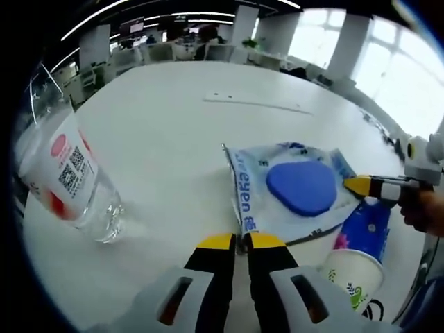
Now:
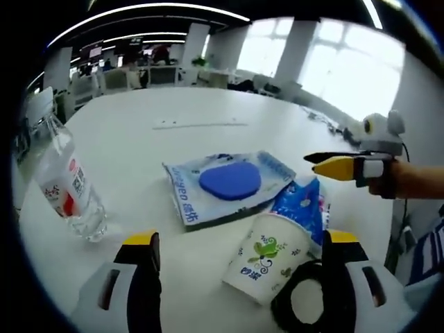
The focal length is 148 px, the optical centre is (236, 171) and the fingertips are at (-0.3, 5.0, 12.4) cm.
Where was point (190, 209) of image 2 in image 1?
[251, 226]
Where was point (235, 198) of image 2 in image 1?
[309, 213]
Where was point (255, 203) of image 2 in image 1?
[331, 225]
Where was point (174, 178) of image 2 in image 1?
[237, 172]
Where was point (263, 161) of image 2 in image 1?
[336, 167]
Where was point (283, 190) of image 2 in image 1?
[354, 211]
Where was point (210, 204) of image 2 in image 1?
[278, 218]
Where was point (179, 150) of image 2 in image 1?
[238, 130]
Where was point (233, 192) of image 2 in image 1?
[307, 204]
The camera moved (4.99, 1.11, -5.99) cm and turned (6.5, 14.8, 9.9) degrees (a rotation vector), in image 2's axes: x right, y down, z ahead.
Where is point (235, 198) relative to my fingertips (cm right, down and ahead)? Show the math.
In image 1: (309, 213)
Lens distortion: too large to triangulate
Estimated depth ≈ 21.1 cm
Right of the camera = (x - centre x) × depth / focal length = (235 - 236) × 21.1 / 148 = -0.1 cm
Down from the camera = (y - centre y) × depth / focal length = (198 - 171) × 21.1 / 148 = 3.8 cm
Offset = (right, down, depth) - fingertips = (-0.1, 3.8, 21.1) - (-0.3, 5.0, 12.4) = (0.2, -1.2, 8.7) cm
Would the fingertips close on that exact spot? no
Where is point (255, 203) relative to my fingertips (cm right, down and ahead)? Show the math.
In image 1: (331, 225)
Lens distortion: too large to triangulate
Estimated depth ≈ 20.7 cm
Right of the camera ≈ 2.8 cm
Down from the camera ≈ 4.7 cm
Offset = (right, down, depth) - fingertips = (2.8, 4.7, 20.7) - (-0.3, 5.0, 12.4) = (3.1, -0.3, 8.3) cm
Would the fingertips close on that exact spot? no
